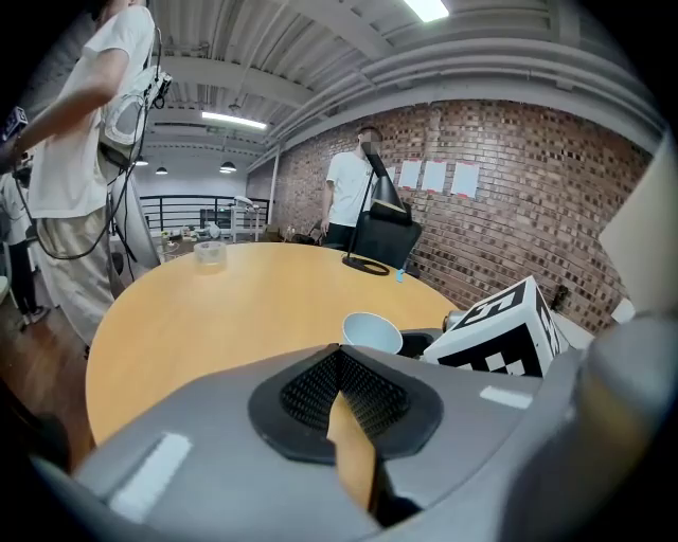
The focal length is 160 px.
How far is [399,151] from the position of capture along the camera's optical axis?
4.948 feet

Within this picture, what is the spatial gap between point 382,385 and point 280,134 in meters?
4.681

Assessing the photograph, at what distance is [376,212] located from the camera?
4.256 ft

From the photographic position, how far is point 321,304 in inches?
15.17

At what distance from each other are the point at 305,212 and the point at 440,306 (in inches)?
120.12

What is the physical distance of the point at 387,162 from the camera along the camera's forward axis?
64.95 inches

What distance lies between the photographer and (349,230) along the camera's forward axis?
1.390 m

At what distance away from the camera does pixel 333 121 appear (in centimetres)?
223.9

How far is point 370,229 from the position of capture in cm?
133.2

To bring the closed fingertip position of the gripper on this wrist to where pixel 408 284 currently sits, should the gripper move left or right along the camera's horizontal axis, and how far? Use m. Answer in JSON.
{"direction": "right", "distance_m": 0.281}

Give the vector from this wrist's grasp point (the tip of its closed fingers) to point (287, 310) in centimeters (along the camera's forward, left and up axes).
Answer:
(22.5, 11.8, -3.8)

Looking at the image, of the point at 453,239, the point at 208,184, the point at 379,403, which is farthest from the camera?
the point at 208,184

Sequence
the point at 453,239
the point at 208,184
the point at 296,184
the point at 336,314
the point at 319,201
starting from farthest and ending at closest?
the point at 208,184 → the point at 296,184 → the point at 319,201 → the point at 453,239 → the point at 336,314

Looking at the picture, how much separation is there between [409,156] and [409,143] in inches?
6.49

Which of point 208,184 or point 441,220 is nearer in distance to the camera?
point 441,220

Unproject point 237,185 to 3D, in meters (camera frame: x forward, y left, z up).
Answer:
(4.541, 3.379, 2.829)

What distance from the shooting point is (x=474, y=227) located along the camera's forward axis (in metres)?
1.108

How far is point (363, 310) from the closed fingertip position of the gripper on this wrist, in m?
0.292

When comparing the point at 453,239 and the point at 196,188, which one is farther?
the point at 196,188

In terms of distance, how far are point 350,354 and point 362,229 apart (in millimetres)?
1347

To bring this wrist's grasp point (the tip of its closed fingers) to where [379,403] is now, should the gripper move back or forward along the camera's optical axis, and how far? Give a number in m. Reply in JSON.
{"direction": "back", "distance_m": 0.043}

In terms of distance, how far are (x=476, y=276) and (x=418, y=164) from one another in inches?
48.52

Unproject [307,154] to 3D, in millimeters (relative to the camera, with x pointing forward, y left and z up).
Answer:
(2891, 626, 2411)

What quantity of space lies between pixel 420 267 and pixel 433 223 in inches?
17.79

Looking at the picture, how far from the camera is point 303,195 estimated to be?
308.6cm

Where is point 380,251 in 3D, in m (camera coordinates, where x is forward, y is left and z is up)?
(1.296, -0.358, 0.147)

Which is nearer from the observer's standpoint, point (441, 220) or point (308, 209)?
point (441, 220)
